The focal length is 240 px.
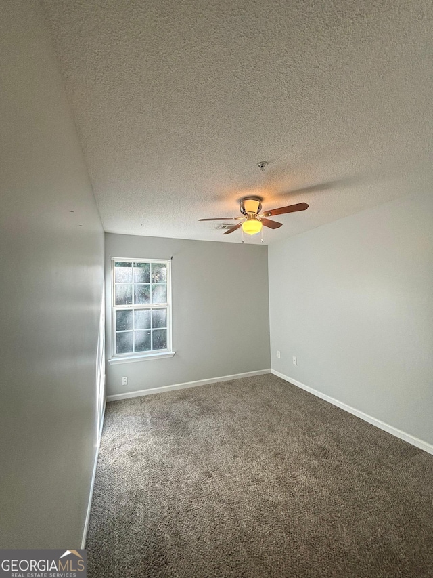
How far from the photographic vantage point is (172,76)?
108 cm

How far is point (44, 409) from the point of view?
2.49 feet

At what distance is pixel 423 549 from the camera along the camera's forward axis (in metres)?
1.45

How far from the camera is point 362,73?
1.08 m

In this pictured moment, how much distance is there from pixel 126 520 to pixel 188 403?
1807 mm

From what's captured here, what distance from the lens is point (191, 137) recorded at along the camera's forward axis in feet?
4.90

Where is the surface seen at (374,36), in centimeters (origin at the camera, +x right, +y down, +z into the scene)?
(60, -96, 93)

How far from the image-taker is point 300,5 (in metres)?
0.83

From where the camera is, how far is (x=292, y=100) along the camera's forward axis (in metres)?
1.22

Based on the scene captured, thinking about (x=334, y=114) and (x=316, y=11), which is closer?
(x=316, y=11)

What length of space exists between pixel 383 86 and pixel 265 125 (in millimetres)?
568

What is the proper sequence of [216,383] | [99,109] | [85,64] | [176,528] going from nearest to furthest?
1. [85,64]
2. [99,109]
3. [176,528]
4. [216,383]

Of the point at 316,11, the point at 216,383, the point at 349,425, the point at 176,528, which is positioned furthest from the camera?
the point at 216,383

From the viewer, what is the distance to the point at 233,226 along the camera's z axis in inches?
104

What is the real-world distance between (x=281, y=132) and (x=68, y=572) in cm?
215

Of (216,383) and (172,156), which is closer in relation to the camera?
(172,156)

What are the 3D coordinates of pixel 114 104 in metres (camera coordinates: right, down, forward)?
(-0.52, -0.93, 1.23)

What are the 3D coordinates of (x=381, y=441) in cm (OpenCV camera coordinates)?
(170, 157, 250)

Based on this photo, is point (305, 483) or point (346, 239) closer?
point (305, 483)

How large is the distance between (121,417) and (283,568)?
2.36m

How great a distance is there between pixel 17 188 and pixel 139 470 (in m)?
2.45

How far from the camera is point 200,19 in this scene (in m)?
0.86

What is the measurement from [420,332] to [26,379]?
3.05m
